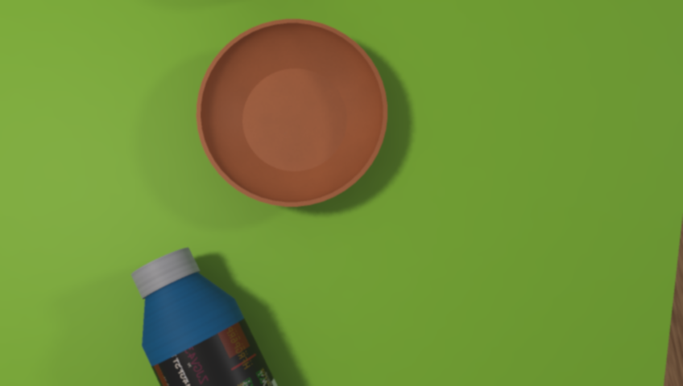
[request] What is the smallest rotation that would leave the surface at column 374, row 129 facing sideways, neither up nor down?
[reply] 37°
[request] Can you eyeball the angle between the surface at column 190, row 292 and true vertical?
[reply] 46°
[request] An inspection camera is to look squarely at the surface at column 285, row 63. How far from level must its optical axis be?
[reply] 57°
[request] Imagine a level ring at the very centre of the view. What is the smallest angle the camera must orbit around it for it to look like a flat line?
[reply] 85°
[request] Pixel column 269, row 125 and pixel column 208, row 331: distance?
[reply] 112 millimetres
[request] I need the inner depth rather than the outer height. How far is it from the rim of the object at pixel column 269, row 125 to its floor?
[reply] 19 millimetres
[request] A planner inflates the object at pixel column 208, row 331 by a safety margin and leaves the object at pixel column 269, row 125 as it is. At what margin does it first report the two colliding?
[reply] 37 millimetres
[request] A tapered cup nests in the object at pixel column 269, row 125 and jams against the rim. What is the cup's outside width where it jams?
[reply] 91 millimetres
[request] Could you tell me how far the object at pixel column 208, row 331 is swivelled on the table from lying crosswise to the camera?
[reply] 63°
